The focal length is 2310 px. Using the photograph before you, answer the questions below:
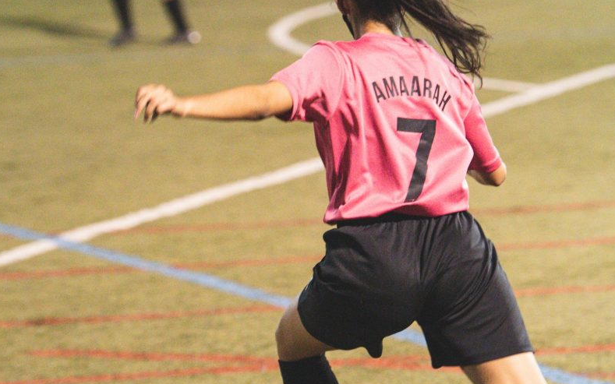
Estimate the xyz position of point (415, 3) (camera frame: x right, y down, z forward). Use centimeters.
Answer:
(29, -50, 613)

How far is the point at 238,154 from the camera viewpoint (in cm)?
1646

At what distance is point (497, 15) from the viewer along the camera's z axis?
27.2 meters

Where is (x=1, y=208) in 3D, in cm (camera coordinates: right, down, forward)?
(-188, 10, 1427)

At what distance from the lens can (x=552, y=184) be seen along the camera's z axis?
570 inches

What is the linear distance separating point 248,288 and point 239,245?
1.28 meters

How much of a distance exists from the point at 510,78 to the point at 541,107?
2.09 meters

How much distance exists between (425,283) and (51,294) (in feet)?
18.3

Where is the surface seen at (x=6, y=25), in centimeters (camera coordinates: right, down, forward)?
(-363, -201, 2798)

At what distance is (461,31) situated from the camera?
629 centimetres

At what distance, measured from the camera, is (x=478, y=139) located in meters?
6.47

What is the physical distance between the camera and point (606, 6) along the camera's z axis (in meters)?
28.2

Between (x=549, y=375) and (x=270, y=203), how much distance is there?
17.0 ft

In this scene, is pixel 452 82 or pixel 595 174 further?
pixel 595 174

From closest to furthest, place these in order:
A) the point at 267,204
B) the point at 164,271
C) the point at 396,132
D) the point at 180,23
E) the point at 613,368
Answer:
the point at 396,132 → the point at 613,368 → the point at 164,271 → the point at 267,204 → the point at 180,23

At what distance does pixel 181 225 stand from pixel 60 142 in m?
4.11

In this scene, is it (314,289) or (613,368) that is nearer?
(314,289)

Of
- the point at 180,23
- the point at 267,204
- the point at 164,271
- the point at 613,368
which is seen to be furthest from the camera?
the point at 180,23

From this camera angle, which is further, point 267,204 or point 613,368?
point 267,204

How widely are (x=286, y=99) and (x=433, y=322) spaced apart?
83 centimetres

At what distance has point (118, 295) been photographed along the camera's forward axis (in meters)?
11.3

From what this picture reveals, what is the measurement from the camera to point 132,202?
14338 mm

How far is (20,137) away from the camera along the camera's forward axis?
17787mm
